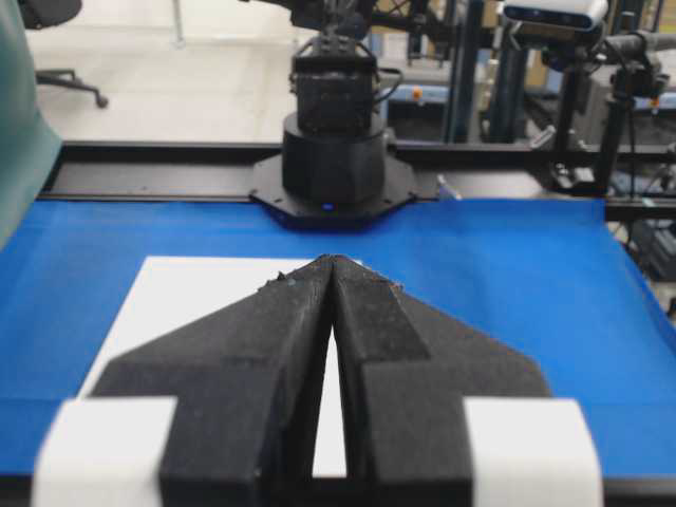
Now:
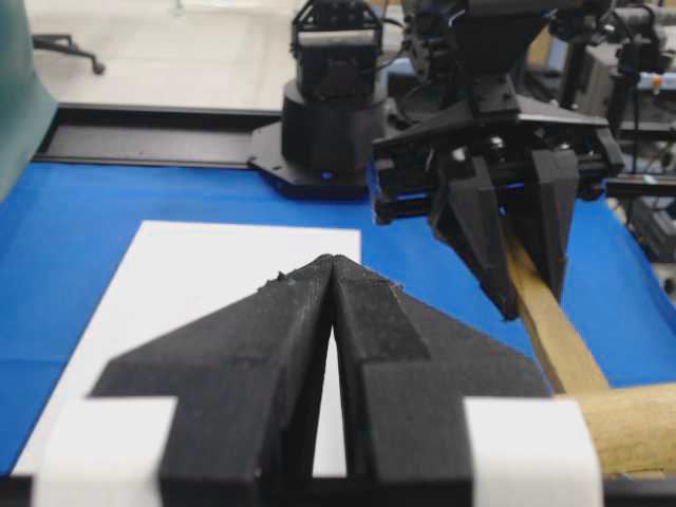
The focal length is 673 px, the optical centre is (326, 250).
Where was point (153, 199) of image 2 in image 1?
[157, 234]
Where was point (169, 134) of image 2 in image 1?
[171, 169]
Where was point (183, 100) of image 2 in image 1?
[185, 132]
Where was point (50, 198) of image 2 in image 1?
[55, 236]
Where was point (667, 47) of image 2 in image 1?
[660, 71]
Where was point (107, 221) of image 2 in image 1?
[111, 257]
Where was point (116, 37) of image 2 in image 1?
[119, 71]
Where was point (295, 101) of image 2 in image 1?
[294, 135]
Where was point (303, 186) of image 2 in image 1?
[304, 218]
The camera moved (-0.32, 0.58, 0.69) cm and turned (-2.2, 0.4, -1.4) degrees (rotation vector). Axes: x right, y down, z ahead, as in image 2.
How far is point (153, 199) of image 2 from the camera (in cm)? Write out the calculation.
In image 1: (157, 234)
Lens distortion: small
Without the rotation = (157, 234) rotated by (2.2, -0.4, 1.4) degrees = (152, 204)
Disparity in y = 204 - 199 = 5 px, too small to triangulate
Estimated depth ≈ 72.3 cm
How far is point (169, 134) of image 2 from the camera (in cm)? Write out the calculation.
In image 1: (171, 169)
Lens distortion: small
Without the rotation = (171, 169) rotated by (2.2, -0.4, 1.4) degrees = (168, 139)
Disparity in y = 139 - 134 = 5 px, too small to triangulate
Estimated depth ≈ 87.4 cm
